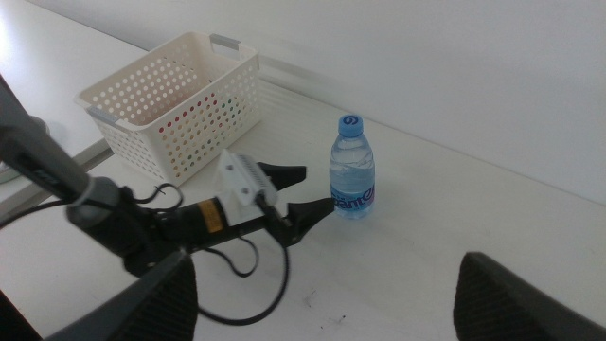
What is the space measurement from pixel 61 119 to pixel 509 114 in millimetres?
815

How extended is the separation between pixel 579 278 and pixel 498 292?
55.0 centimetres

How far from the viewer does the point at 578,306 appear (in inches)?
20.24

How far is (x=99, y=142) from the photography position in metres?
0.803

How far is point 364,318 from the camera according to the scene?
0.523 meters

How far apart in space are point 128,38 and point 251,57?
73.1 cm

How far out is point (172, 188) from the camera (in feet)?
2.323

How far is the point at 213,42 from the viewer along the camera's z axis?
0.785 meters

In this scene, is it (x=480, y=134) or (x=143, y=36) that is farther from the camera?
(x=143, y=36)

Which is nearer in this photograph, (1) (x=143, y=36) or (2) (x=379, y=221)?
(2) (x=379, y=221)

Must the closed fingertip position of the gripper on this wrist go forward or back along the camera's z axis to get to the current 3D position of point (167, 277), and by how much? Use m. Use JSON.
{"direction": "back", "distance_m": 0.021}

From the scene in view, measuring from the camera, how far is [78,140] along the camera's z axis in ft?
2.639

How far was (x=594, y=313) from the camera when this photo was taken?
505 mm

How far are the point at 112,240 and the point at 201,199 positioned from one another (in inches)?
9.89

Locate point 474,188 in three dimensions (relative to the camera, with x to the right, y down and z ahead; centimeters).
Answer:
(26.5, 3.0, 66.3)

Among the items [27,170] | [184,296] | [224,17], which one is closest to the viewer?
[184,296]

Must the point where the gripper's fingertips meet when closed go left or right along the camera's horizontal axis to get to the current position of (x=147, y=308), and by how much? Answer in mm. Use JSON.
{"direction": "left", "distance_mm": 38}

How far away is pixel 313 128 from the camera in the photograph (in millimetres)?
791

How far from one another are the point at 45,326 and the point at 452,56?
2.183 feet

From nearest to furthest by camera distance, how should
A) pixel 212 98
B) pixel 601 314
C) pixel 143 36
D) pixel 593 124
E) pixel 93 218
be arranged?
pixel 93 218 < pixel 601 314 < pixel 593 124 < pixel 212 98 < pixel 143 36

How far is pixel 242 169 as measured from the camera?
1.536 ft

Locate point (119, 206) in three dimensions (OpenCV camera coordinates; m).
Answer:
(-0.183, 0.037, 0.429)

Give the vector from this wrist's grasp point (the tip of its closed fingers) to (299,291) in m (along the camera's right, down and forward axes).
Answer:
(-0.011, 0.126, 0.436)

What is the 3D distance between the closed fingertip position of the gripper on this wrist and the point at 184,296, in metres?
0.038

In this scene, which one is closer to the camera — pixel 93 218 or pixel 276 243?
pixel 93 218

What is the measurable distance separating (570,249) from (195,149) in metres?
0.566

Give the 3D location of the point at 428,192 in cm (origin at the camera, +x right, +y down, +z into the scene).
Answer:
(19.4, 3.6, 66.4)
